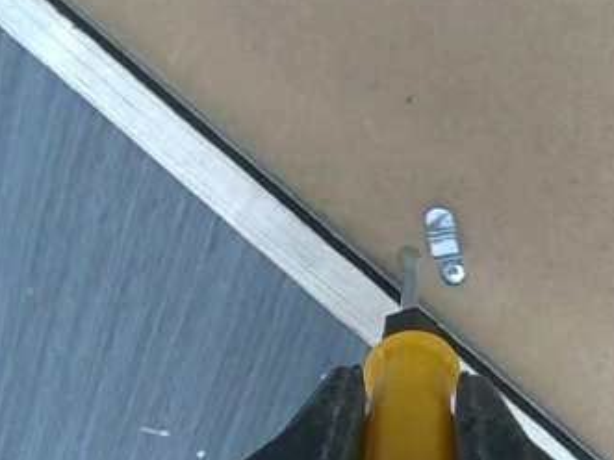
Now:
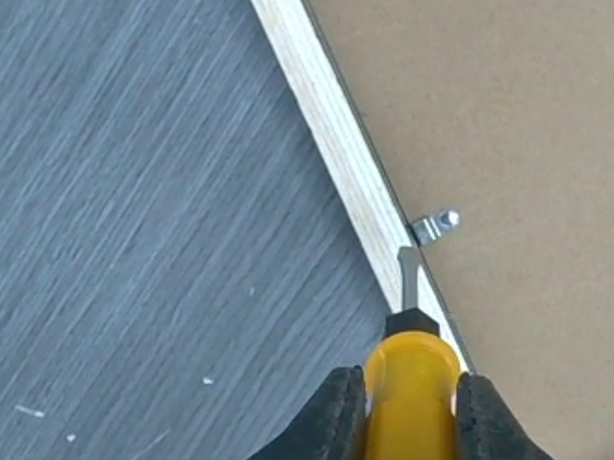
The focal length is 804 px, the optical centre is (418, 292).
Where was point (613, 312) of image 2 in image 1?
out of view
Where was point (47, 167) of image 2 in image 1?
[110, 171]
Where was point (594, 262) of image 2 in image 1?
out of view
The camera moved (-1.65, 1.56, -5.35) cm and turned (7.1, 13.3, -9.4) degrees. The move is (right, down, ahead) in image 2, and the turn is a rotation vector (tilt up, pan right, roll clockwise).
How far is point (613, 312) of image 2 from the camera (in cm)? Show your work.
In image 1: out of view, so can't triangulate
Depth ≈ 26.8 cm
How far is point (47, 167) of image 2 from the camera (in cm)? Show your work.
In image 1: (110, 171)
Lens distortion: small
Without the rotation = (110, 171) rotated by (-7.1, -13.3, 9.4) degrees = (-102, 193)
Shift in x = -102 - 47 = -149 px
Pixels from centre = -102 - 418 = -520 px
Depth = (focal length * move right - pixels from centre * move ahead) / shift = (804 * (-1.65) - (-520) * (-5.35)) / (-149) = (-1326.6 - 2782) / (-149) = -4108.6 / (-149) = 27.6 cm
